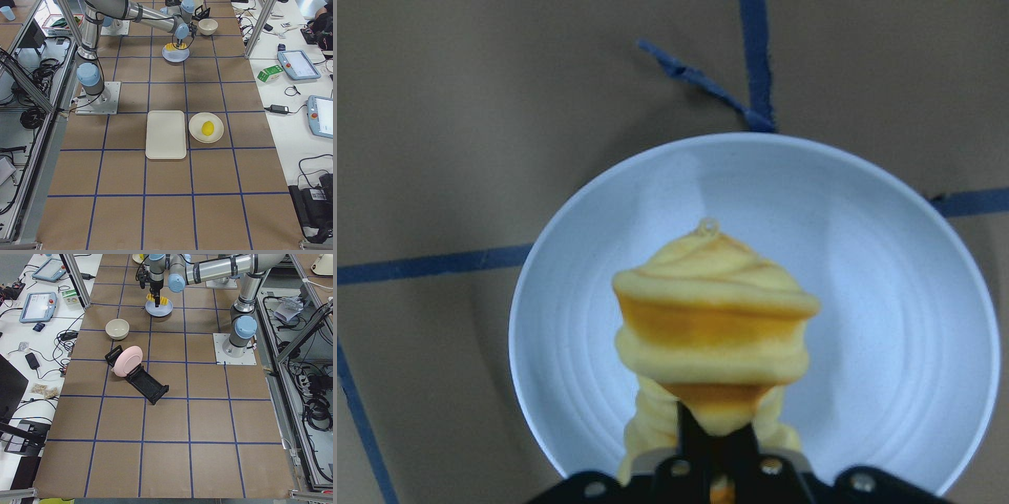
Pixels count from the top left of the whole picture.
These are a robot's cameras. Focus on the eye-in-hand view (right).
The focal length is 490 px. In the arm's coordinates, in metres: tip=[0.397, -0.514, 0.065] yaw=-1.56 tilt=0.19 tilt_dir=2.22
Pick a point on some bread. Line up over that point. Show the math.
Bread: pixel (709, 336)
Where the gripper would land: (723, 340)
Gap right in the picture ~ 0.002 m
Gap up in the picture ~ 0.044 m
Picture right, in the arm's axes = (cos(yaw), sin(yaw)) = (cos(-1.56), sin(-1.56)) = (0.011, -1.000)
Picture up, in the arm's axes = (-sin(yaw), cos(yaw)) = (1.000, 0.011)
Move = gap right * picture right + gap up * picture up = 0.002 * (0.011, -1.000) + 0.044 * (1.000, 0.011) = (0.044, -0.002) m
Target = tip + move = (0.397, -0.514) + (0.044, -0.002) = (0.441, -0.516) m
Length of the move = sqrt(0.044**2 + (-0.002)**2) = 0.044 m
Lined up already (within 0.02 m)? 0.044 >= 0.02, so no
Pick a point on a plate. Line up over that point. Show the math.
Plate: pixel (883, 316)
Where the gripper would land: (723, 340)
Gap right in the picture ~ 0.069 m
Gap up in the picture ~ 0.015 m
Picture right, in the arm's axes = (cos(yaw), sin(yaw)) = (cos(-1.56), sin(-1.56)) = (0.011, -1.000)
Picture up, in the arm's axes = (-sin(yaw), cos(yaw)) = (1.000, 0.011)
Move = gap right * picture right + gap up * picture up = 0.069 * (0.011, -1.000) + 0.015 * (1.000, 0.011) = (0.016, -0.069) m
Target = tip + move = (0.397, -0.514) + (0.016, -0.069) = (0.413, -0.583) m
Length of the move = sqrt(0.016**2 + (-0.069)**2) = 0.071 m
Lined up already (within 0.02 m)? 0.071 >= 0.02, so no
